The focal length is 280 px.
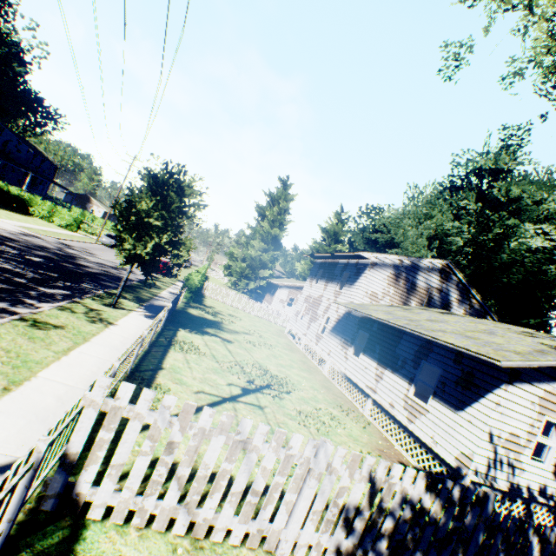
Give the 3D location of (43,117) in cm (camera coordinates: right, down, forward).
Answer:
(-5658, -3874, 6719)

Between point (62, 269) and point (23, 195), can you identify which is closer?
point (62, 269)

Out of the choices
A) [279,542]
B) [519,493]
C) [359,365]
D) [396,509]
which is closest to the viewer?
[279,542]

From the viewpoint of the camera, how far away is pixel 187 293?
73.6ft

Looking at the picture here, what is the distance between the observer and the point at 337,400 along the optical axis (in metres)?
13.8

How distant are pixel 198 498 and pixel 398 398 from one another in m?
10.1

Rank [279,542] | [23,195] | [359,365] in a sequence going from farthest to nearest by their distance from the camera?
[23,195], [359,365], [279,542]

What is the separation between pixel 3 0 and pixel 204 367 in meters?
86.9

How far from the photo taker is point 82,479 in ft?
12.1

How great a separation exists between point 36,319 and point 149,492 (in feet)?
24.6

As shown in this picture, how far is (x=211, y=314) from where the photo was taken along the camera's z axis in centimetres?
2105

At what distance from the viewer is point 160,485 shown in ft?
12.8

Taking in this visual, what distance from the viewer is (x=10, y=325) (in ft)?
24.8

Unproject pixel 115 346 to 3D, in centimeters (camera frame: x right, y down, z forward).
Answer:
(-527, 222, 905)

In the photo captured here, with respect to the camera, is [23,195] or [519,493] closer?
[519,493]

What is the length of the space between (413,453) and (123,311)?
13.3 meters

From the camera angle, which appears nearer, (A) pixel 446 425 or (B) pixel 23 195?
(A) pixel 446 425

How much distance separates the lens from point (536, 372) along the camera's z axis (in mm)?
8656

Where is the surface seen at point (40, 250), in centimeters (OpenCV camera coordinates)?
(-1540, -177, 1802)

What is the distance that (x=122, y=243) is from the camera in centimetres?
1247

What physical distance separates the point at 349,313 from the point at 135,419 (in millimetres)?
15672

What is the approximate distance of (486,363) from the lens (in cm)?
907

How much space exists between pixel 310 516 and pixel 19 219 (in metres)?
35.7
